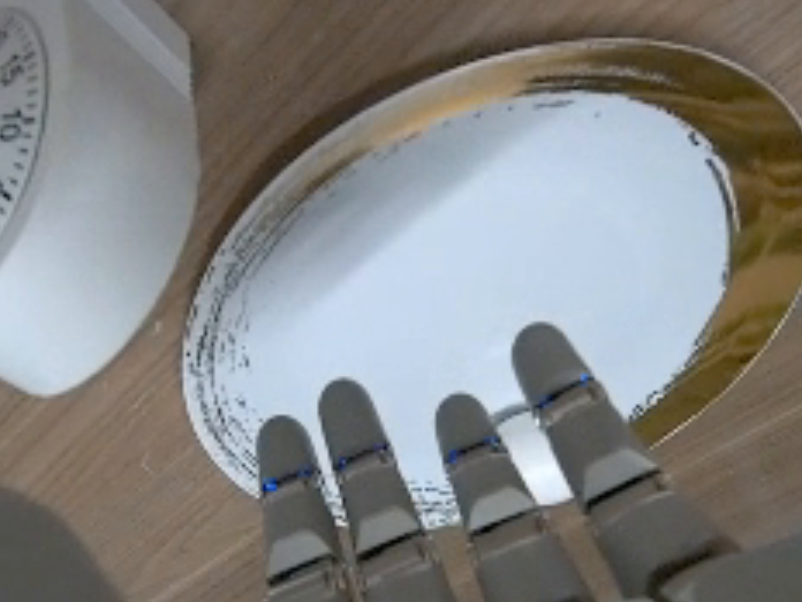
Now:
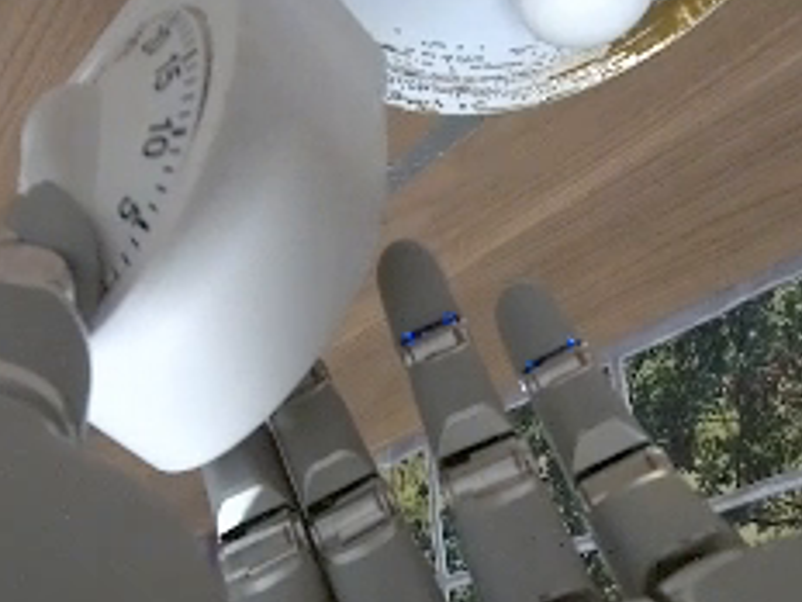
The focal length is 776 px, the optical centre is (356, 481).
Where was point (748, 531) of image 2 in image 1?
out of view
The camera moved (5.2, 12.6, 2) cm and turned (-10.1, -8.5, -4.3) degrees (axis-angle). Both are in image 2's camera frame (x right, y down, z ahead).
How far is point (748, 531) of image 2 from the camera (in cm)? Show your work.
Match in image 1: out of view, so can't triangulate
Depth ≈ 54.4 cm
